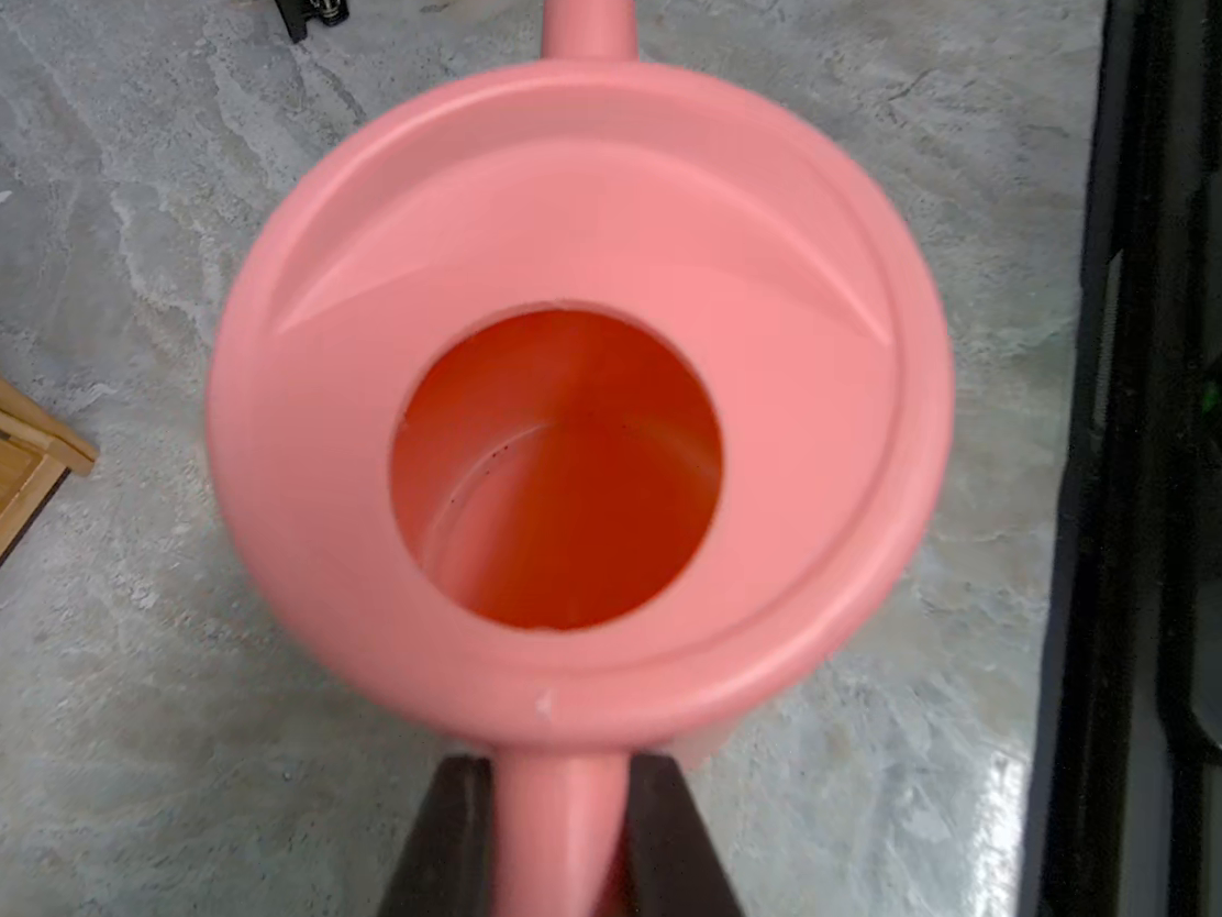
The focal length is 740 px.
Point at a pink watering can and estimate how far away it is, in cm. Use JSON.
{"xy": [704, 419], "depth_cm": 9.4}
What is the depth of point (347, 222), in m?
0.107
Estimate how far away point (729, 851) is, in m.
0.193
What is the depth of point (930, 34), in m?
0.343
